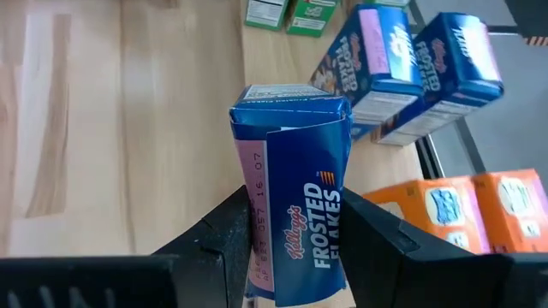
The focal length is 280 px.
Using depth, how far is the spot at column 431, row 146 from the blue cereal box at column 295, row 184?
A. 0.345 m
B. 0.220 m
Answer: A
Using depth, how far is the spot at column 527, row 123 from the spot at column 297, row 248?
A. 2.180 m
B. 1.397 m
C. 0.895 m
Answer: A
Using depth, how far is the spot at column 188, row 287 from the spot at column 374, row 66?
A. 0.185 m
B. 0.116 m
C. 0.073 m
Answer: A
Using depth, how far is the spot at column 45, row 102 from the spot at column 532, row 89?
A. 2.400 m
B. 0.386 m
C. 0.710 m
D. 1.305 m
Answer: A
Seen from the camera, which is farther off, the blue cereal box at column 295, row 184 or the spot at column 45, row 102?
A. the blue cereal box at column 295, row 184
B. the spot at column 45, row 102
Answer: B
